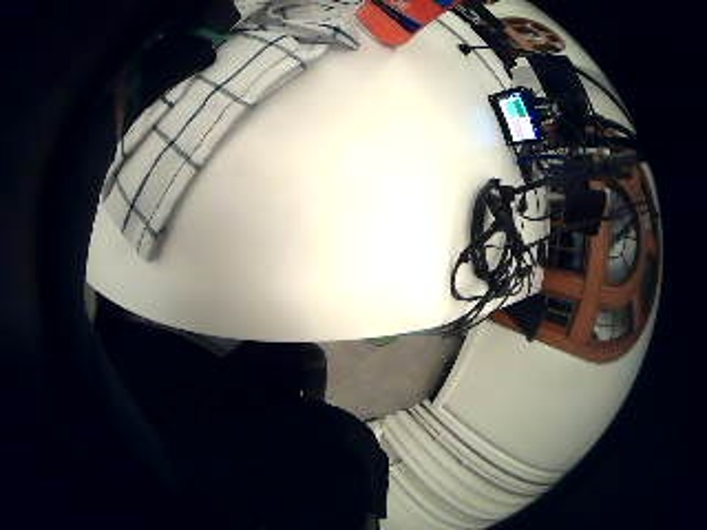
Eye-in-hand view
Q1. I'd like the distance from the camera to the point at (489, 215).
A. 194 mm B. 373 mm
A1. A

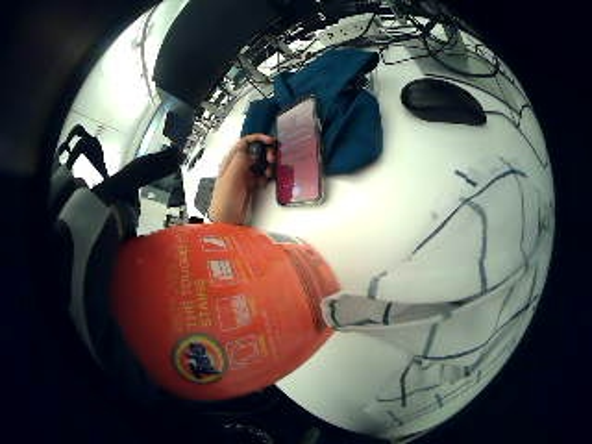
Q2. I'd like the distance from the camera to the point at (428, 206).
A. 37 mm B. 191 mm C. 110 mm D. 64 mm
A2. C

